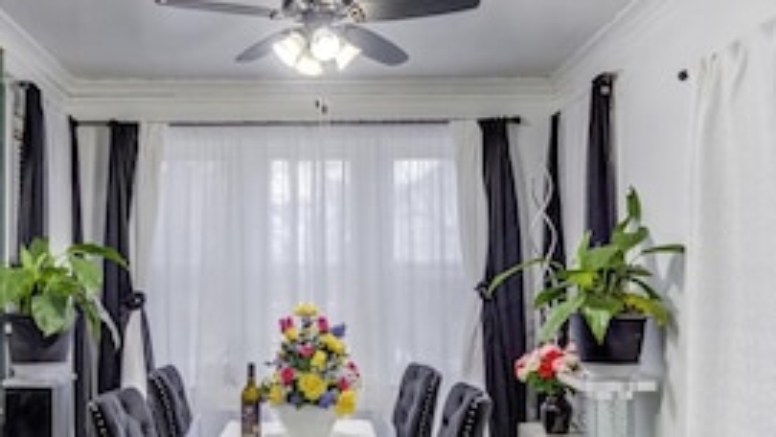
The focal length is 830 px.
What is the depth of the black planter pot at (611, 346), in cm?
385.9
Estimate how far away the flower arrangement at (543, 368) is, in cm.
441.0
